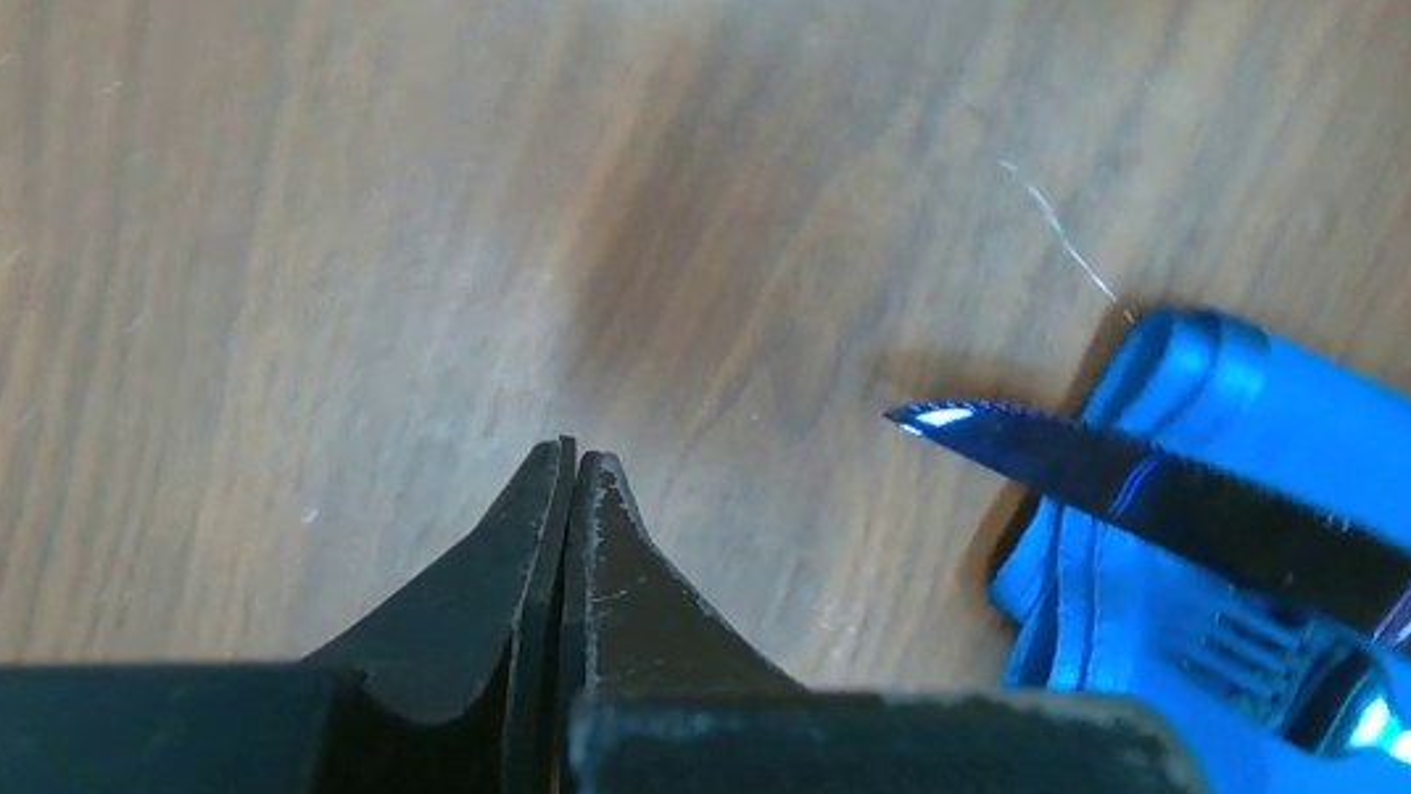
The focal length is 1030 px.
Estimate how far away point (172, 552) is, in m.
0.216
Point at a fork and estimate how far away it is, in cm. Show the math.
Position in the image: (1277, 663)
Endpoints: (1297, 748), (1357, 642)
Size in the image = sqrt((1357 - 1297)^2 + (748 - 642)^2) = 122 px
Real size ≈ 2.4 cm
Distance = focal length * real size / size in the image = 1030 * 2.4 / 122 = 20.3 cm
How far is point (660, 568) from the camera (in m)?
0.098
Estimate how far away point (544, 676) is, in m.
0.080
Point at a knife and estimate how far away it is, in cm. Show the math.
Position in the image: (1288, 549)
Endpoints: (1172, 551), (1208, 466)
Size in the image = sqrt((1208 - 1172)^2 + (551 - 466)^2) = 92 px
Real size ≈ 1.7 cm
Distance = focal length * real size / size in the image = 1030 * 1.7 / 92 = 19.0 cm
